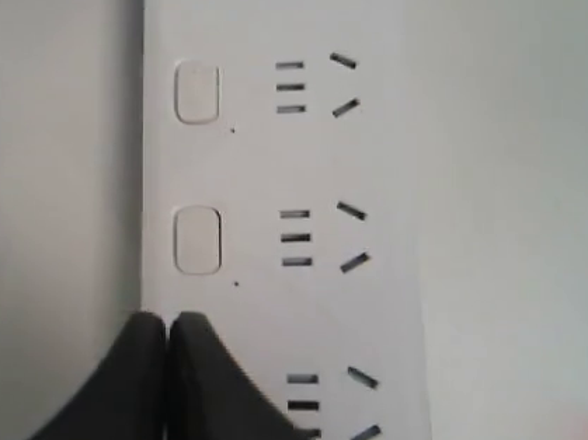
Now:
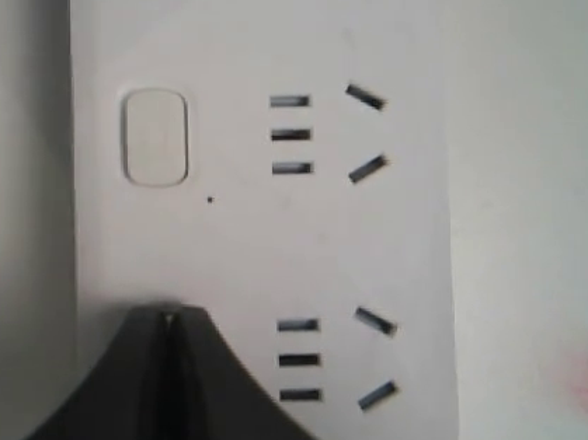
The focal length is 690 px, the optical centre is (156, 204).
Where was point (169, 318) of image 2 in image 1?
on the gripper
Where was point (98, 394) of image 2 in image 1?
on the gripper
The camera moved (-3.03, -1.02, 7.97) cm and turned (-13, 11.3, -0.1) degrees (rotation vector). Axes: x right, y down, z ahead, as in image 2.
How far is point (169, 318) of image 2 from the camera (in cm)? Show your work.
Same point in image 1: it moves with the camera, so can't triangulate
Depth ≈ 11.8 cm
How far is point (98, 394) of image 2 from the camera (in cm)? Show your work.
Same point in image 1: it moves with the camera, so can't triangulate
Depth ≈ 8.6 cm
